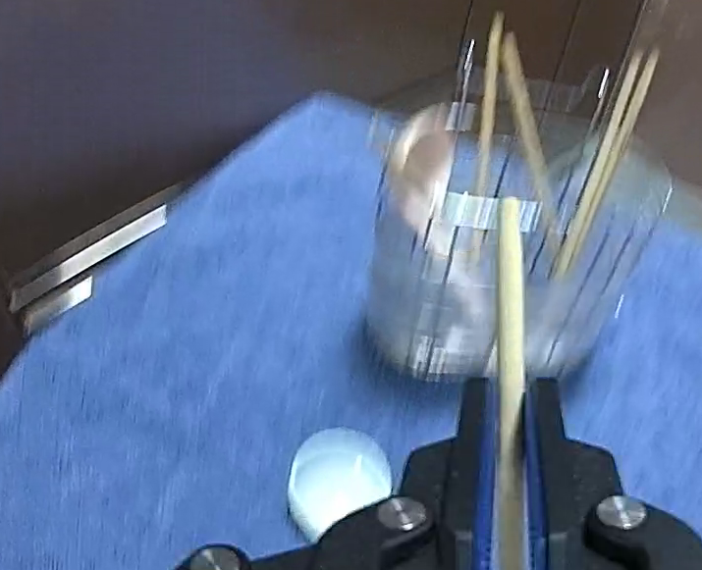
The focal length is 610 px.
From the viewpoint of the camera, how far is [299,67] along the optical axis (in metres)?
0.519

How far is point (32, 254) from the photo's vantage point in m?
0.423

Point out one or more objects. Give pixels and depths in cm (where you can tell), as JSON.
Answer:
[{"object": "blue towel-covered desk", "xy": [127, 361], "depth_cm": 34.7}, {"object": "clear plastic holder jar", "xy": [573, 306]}, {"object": "long pale wooden chopstick", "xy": [512, 321], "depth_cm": 12.0}]

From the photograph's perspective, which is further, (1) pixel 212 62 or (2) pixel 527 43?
(2) pixel 527 43

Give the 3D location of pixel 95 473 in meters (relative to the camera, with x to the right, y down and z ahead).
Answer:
(-0.144, 0.102, 0.298)

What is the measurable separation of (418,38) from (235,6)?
0.826 feet

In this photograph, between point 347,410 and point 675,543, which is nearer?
point 675,543

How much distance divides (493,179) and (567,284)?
6.6cm

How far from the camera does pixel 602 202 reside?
0.919 feet

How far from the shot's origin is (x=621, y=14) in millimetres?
961

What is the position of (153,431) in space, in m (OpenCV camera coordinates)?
(-0.113, 0.081, 0.319)

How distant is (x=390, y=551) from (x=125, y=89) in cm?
40.8

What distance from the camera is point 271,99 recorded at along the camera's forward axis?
51.8 cm

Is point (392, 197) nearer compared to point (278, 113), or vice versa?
point (392, 197)

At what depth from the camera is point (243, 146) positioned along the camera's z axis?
20.85 inches

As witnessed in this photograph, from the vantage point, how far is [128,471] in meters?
0.301

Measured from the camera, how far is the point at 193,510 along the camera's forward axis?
11.49 inches

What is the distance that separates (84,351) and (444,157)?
0.244 meters
